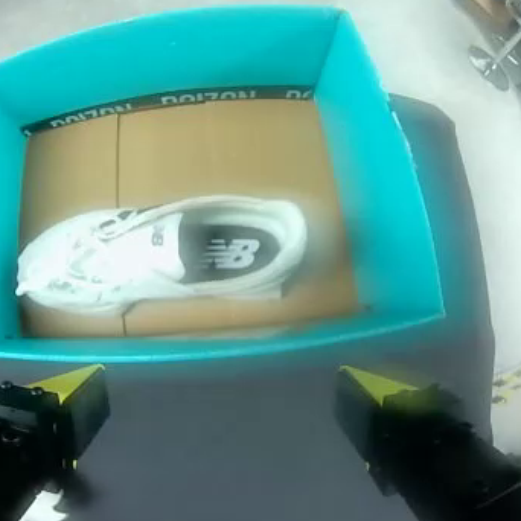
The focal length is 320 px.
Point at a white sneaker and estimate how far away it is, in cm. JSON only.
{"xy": [102, 262], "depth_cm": 24.9}
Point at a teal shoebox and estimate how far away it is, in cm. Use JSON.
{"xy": [214, 52], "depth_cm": 28.2}
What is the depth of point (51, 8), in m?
1.252
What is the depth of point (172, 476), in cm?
30.6
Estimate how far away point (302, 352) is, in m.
0.327
